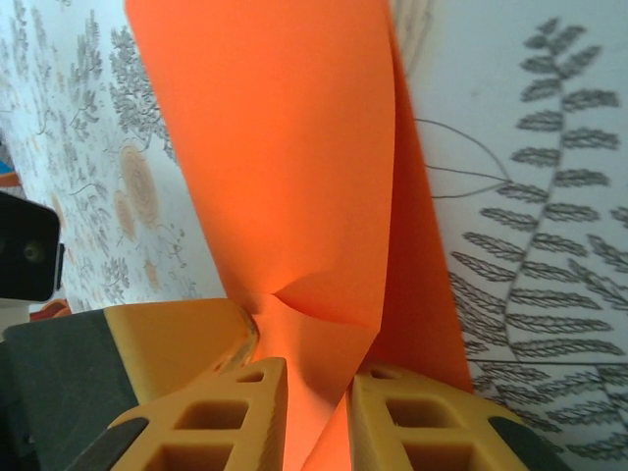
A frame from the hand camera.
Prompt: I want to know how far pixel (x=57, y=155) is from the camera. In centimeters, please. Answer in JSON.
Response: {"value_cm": 31}

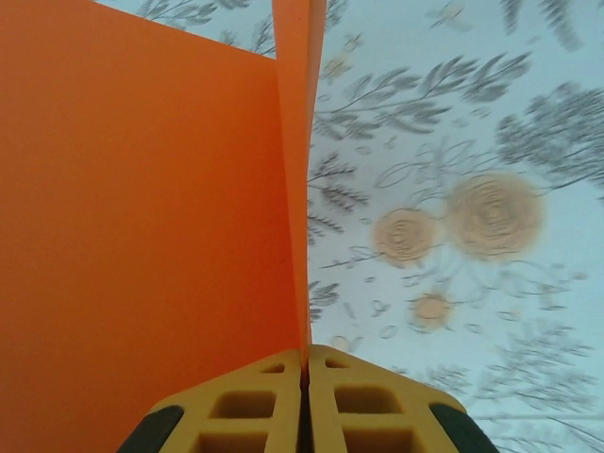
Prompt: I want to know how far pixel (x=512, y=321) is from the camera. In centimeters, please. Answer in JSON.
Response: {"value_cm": 17}

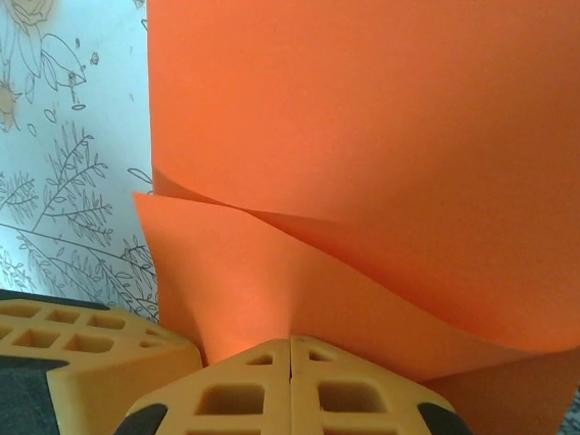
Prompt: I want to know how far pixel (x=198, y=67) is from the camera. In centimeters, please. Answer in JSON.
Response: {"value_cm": 9}

